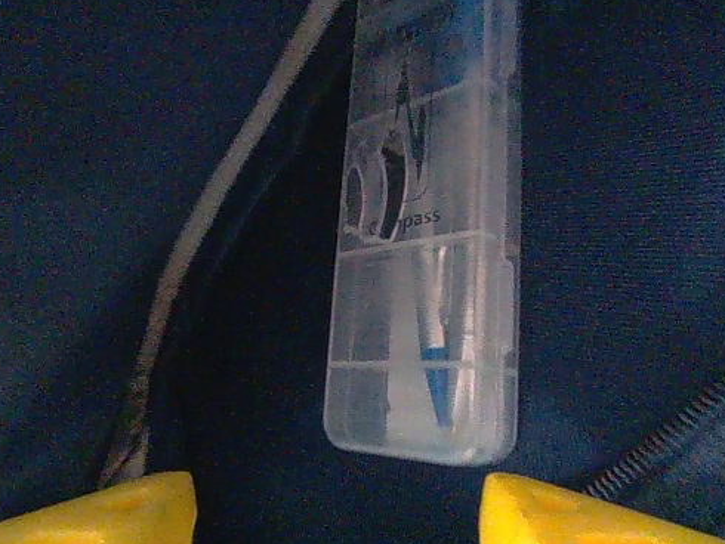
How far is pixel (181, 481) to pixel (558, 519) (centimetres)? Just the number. 5.3
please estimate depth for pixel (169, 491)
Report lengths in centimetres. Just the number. 8.0
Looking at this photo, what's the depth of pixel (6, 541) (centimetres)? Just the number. 6.6
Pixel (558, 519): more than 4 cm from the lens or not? Yes
